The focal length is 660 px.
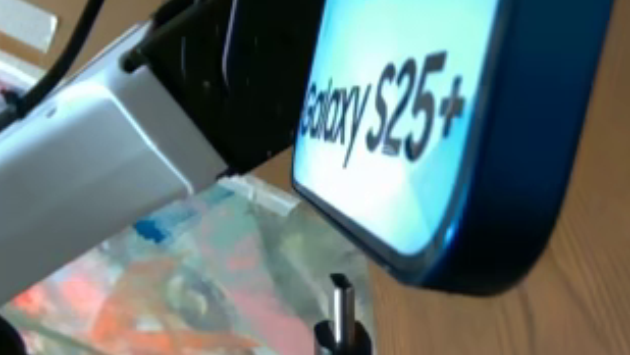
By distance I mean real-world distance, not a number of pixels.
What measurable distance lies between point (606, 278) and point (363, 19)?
19.05 inches

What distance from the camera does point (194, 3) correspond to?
22.2cm

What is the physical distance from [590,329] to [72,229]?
395mm

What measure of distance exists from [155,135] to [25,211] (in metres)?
0.062

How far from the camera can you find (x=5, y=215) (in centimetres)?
24.8

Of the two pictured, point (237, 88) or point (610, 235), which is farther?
point (610, 235)

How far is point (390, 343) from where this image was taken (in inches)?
29.31

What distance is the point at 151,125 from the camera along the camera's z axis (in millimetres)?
229

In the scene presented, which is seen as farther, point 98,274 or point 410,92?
point 98,274

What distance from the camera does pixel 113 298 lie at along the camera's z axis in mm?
1079

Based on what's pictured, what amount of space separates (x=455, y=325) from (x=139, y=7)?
19.74 inches

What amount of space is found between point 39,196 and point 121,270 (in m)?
0.840

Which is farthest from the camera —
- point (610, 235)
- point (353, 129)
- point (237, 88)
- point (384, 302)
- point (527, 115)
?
point (384, 302)

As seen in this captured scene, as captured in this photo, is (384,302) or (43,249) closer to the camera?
(43,249)

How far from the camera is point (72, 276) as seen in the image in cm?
105.8

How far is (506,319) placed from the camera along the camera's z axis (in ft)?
1.910

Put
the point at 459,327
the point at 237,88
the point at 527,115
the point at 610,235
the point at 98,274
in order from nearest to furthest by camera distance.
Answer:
the point at 527,115, the point at 237,88, the point at 610,235, the point at 459,327, the point at 98,274

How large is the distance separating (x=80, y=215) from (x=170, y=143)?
5.0 centimetres

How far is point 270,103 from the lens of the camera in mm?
225

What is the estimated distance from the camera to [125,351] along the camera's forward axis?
3.753ft

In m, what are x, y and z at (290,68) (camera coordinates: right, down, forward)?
(-0.008, -0.035, 0.220)

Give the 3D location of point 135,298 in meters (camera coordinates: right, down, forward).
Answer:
(-0.293, 0.199, 1.078)

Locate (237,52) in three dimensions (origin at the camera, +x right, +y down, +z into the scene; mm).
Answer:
(-25, -40, 216)
